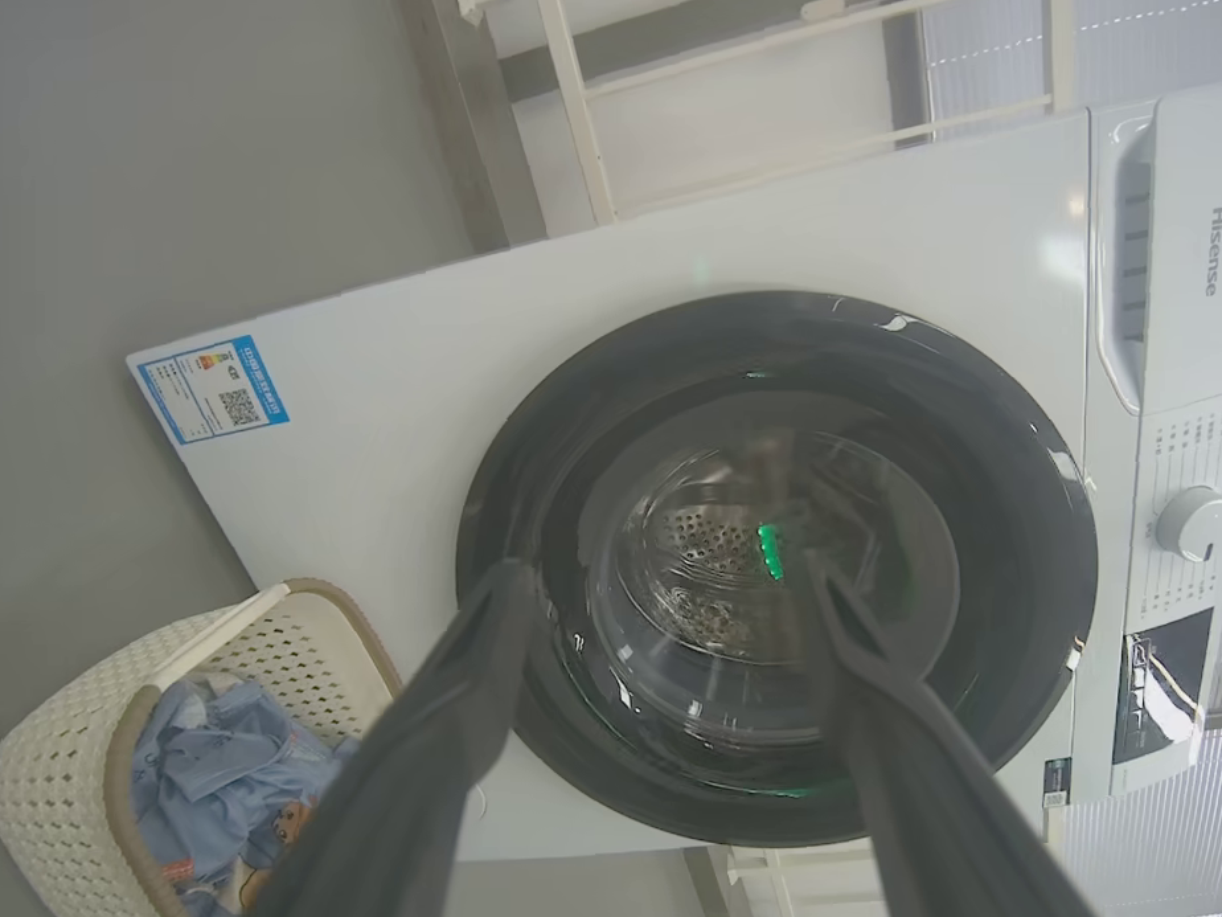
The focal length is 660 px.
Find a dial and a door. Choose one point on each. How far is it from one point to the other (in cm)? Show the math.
Dial: at (1194, 524), depth ≈ 44.4 cm
Door: at (1024, 525), depth ≈ 43.8 cm
Difference across the image ≈ 12.6 cm
Depth difference = 44.4 − 43.8 = 0.6 cm
Distance = √(difference across the image² + depth difference²) = √(12.6² + 0.6²) = 12.6 cm
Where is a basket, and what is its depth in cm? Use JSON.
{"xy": [46, 818], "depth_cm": 33.1}
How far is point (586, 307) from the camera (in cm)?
42.5
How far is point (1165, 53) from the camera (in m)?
0.973
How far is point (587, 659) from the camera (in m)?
0.529
